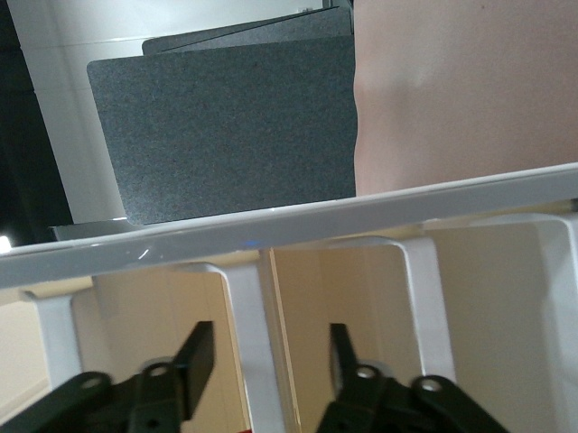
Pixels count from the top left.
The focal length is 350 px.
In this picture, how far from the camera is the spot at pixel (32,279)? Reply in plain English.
The photo places the spot at pixel (32,279) at a depth of 11.5 cm.
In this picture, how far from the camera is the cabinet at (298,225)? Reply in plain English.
The camera depth at the cabinet at (298,225) is 12.0 cm.
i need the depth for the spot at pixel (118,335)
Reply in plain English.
Relative to the camera, the spot at pixel (118,335) sits at a depth of 14.3 cm.
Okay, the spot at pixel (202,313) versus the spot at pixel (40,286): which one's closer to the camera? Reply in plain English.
For the spot at pixel (202,313) versus the spot at pixel (40,286), closer to the camera is the spot at pixel (40,286).
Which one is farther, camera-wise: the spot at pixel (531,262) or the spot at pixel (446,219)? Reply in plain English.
Between the spot at pixel (531,262) and the spot at pixel (446,219), the more distant from the lens is the spot at pixel (531,262).
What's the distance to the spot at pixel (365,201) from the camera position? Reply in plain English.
The camera sees the spot at pixel (365,201) at a depth of 12.2 cm.
